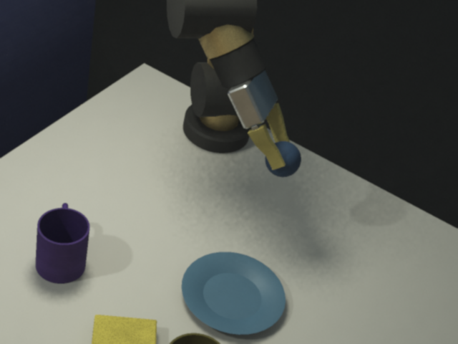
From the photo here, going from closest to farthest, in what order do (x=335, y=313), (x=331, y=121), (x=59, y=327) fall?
(x=59, y=327)
(x=335, y=313)
(x=331, y=121)

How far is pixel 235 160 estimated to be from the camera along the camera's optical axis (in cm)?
151.3

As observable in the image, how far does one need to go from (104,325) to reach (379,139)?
1.905 metres

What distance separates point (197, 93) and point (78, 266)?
0.434m

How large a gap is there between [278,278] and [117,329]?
298mm

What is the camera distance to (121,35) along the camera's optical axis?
3.061 m

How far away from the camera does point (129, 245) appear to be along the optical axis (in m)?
1.300

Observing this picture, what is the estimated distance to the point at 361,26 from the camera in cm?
347.4

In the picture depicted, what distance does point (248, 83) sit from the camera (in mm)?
1174

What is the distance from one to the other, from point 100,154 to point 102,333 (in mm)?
418

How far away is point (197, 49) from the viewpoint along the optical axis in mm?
3088

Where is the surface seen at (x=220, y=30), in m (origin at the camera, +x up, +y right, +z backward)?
(0.205, -0.013, -1.160)

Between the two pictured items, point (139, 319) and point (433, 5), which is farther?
point (433, 5)

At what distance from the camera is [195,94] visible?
149.9cm

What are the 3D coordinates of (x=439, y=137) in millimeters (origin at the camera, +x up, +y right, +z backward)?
(128, 779, -2958)

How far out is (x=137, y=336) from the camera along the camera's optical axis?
113.8 cm

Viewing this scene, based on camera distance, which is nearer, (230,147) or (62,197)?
(62,197)
